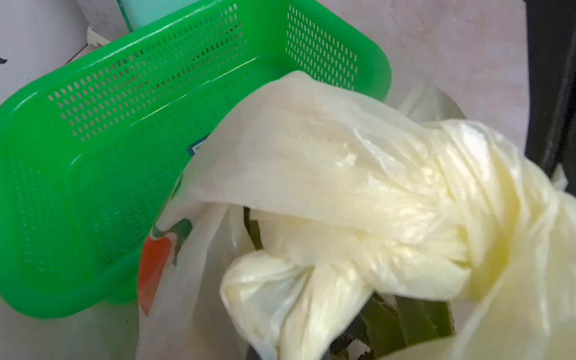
Question: Please report the distance between the lens and the spot at pixel (261, 24).
[a] 502 mm
[b] 265 mm
Answer: [a] 502 mm

Question: How far is the spot at pixel (573, 254) from where the picture was taken?
[a] 79 mm
[b] 48 mm
Answer: [a] 79 mm

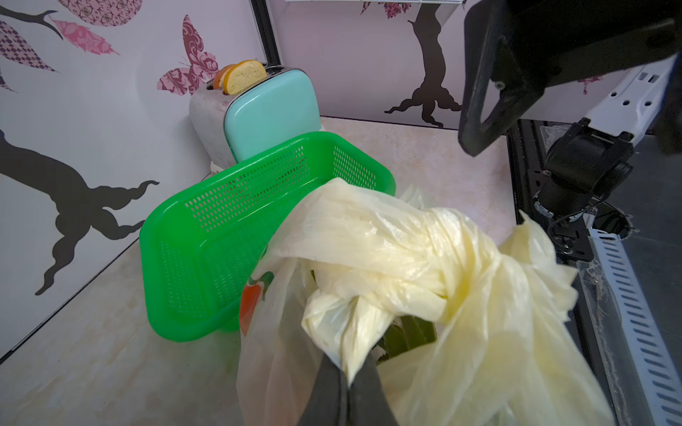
Question: Please report the distance between the lens and the spot at pixel (492, 346).
[a] 137 mm
[b] 74 mm
[c] 254 mm
Answer: [b] 74 mm

Question: How far is the spot at pixel (578, 25) from where the picture was taken?
[a] 128 mm
[b] 69 mm
Answer: [a] 128 mm

